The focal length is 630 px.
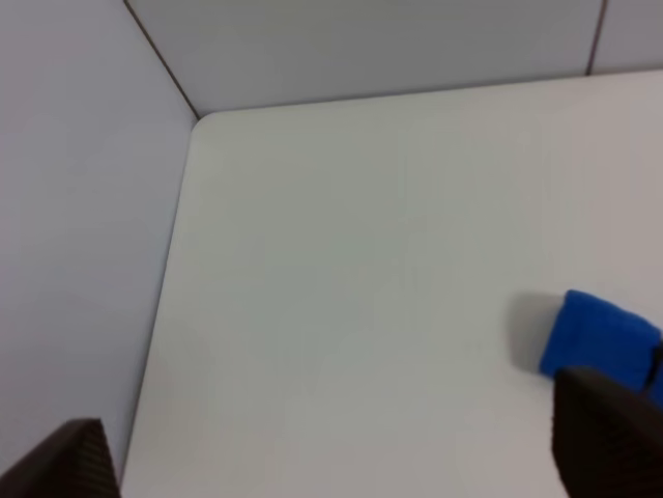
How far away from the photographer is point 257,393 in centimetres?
51.2

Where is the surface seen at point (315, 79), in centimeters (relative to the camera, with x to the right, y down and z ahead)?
(-1.4, -16.5, 62.7)

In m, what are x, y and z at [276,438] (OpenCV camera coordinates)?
(-0.042, 0.149, 0.491)

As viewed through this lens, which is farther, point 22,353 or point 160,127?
point 160,127

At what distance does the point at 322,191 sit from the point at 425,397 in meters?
0.218

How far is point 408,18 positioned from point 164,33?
0.728 feet

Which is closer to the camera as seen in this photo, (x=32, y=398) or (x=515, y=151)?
(x=32, y=398)

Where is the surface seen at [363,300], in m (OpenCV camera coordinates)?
(0.028, 0.046, 0.531)

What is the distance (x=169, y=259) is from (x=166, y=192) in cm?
6.6

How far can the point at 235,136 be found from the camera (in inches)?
25.78

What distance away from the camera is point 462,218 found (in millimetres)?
548

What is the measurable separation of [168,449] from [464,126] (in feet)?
1.262

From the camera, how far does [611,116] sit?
56.0 centimetres

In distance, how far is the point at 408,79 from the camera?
61.7 centimetres

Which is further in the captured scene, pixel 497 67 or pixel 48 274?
pixel 497 67

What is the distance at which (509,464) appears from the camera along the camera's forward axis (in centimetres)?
44.6

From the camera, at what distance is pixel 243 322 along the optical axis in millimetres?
547

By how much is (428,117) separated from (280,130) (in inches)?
5.91

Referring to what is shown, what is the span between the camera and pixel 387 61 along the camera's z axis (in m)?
0.601

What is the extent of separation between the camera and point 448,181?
1.867ft

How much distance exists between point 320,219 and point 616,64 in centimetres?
30.5
